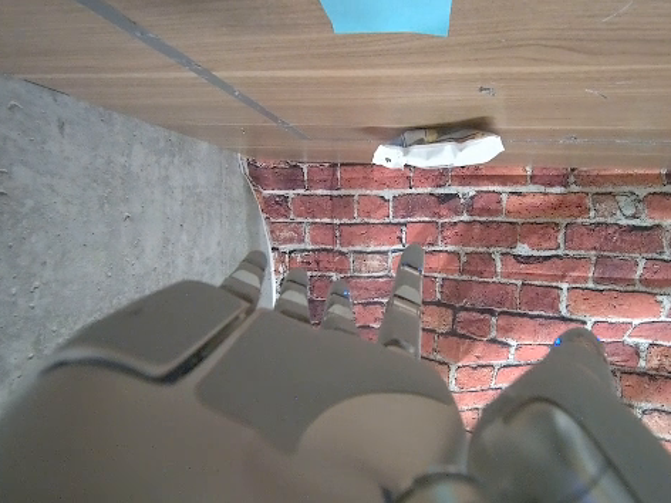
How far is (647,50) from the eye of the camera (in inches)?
7.77

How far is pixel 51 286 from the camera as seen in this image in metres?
0.419

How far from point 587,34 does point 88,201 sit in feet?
1.812

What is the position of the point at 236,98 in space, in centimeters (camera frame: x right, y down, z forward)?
(-11.0, -16.2, 38.4)

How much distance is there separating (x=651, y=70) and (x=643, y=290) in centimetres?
60.3

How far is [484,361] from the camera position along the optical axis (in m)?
0.739

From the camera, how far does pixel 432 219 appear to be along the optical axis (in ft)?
2.636

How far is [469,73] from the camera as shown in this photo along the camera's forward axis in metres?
0.259

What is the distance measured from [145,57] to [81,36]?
0.131 feet

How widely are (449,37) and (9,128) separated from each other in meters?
0.445

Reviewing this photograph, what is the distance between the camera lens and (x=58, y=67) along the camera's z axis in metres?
0.335

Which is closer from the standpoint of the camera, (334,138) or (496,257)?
(334,138)

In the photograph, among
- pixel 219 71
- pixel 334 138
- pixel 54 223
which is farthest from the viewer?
pixel 334 138

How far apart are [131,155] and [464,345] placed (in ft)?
2.470

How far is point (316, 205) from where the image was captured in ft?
2.918

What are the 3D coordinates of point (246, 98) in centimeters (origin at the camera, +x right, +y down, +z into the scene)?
(-9.8, -16.1, 38.0)

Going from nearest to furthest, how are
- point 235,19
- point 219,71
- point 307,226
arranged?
point 235,19
point 219,71
point 307,226

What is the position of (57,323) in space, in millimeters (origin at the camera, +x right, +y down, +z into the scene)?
(-333, 81, 426)

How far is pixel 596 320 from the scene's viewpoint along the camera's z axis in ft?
2.079

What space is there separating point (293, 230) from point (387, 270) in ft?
0.936

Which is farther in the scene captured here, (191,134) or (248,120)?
(191,134)

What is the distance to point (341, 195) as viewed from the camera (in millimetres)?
866
